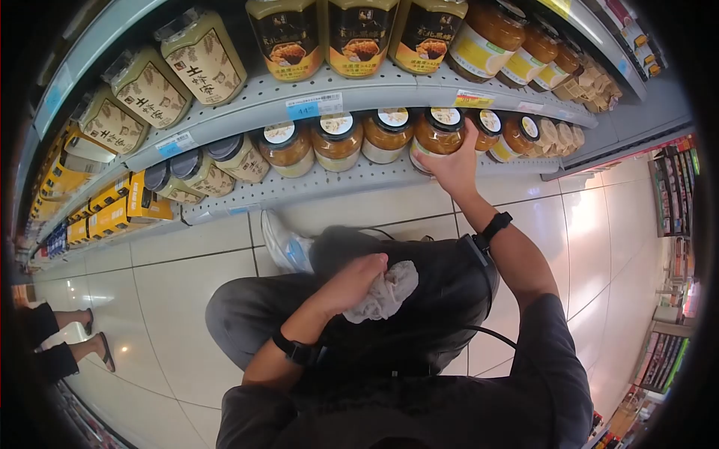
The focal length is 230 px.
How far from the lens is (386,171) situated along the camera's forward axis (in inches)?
20.13

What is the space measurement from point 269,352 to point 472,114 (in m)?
0.578

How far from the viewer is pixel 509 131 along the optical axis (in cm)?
41.9

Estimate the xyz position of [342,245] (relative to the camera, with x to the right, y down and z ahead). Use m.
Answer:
(-0.036, 0.044, 0.540)

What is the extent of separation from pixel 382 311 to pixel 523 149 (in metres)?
0.484

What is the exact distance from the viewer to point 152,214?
378 millimetres

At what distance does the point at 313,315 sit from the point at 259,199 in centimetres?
29.7

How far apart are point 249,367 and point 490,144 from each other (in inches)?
25.18

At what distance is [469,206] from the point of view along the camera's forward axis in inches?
15.12

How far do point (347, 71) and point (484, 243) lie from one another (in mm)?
345

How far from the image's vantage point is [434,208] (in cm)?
69.1

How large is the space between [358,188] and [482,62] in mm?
371

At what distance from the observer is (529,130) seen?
0.379m

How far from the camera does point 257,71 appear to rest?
10.54 inches

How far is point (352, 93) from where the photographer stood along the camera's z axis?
0.929ft

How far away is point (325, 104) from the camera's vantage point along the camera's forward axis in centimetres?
29.3

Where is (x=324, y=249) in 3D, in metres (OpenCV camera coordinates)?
(-0.079, 0.054, 0.548)

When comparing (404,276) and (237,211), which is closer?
(404,276)

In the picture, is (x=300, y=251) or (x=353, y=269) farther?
(x=300, y=251)

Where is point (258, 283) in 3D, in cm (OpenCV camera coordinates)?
(-20.1, 11.4, 42.8)
